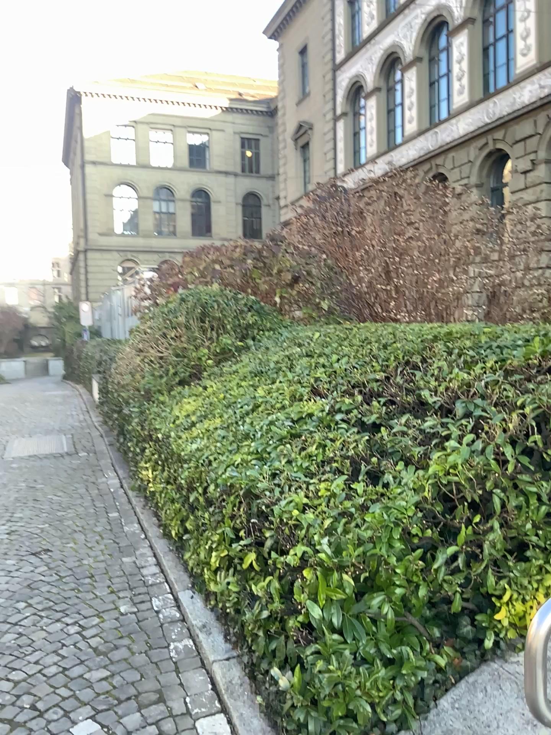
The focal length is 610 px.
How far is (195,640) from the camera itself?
9.96 ft

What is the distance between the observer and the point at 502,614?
221 centimetres

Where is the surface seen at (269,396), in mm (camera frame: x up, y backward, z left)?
(-243, -4035, 30)

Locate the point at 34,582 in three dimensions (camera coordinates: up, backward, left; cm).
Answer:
(-139, -381, 150)

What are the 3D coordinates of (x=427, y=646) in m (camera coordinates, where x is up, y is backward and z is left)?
(-1.03, -2.20, -0.55)

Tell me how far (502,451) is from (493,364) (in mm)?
745

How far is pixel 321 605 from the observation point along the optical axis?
7.20 ft

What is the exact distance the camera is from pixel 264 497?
2729 millimetres

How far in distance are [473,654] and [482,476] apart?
66 centimetres

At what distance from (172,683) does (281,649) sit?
24.8 inches

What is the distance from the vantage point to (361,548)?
2.12 metres

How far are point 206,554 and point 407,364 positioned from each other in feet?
5.00

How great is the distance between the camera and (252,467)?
10.0ft

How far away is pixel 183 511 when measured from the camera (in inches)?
153

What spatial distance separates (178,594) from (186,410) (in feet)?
5.31

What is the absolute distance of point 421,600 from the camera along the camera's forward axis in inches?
84.1

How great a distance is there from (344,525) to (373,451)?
0.51 meters

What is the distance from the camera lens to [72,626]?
128 inches
